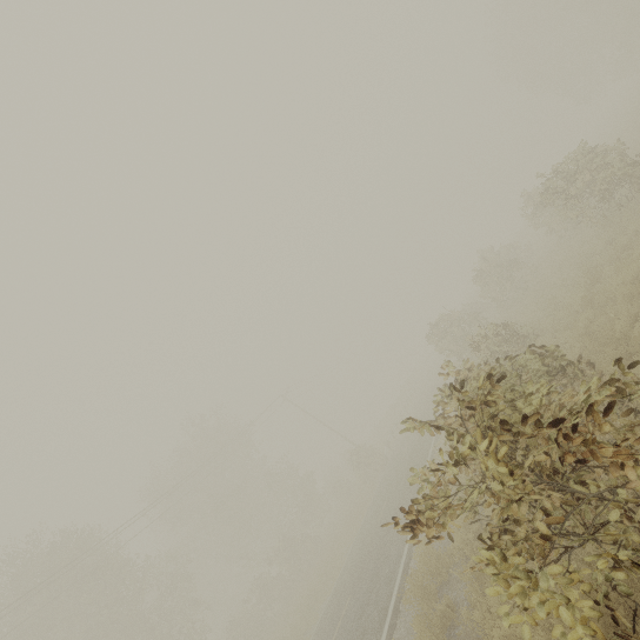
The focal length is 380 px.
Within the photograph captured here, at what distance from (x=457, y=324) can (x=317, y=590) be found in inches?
679

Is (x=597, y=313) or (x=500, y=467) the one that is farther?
(x=597, y=313)

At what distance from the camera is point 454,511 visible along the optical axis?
3.84 meters

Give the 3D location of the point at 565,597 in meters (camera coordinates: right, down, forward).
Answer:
(1.95, 2.20, 2.93)

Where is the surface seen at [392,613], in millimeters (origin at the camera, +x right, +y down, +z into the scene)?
(1882, 7568, 9668)

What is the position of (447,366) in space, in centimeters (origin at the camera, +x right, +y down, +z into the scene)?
(255, 93, 740)

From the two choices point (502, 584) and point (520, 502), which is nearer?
point (502, 584)

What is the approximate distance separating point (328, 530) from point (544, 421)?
33.9 m

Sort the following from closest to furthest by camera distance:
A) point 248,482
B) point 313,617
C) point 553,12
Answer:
point 313,617 < point 248,482 < point 553,12

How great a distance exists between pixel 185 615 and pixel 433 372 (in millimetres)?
29368

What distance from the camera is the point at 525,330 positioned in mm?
13517

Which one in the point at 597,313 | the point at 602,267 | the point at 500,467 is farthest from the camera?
the point at 602,267

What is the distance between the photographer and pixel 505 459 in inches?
158

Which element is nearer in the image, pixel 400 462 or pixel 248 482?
pixel 400 462

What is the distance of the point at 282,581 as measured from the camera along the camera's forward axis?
27.8 m

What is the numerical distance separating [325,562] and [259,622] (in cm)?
1035

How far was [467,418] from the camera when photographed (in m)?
4.62

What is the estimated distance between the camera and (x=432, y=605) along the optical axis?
8191 mm

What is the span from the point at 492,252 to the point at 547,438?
28.1 m

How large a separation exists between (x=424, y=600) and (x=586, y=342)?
6898mm

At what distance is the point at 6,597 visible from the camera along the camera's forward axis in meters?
22.4

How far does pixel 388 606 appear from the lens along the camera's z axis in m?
10.1
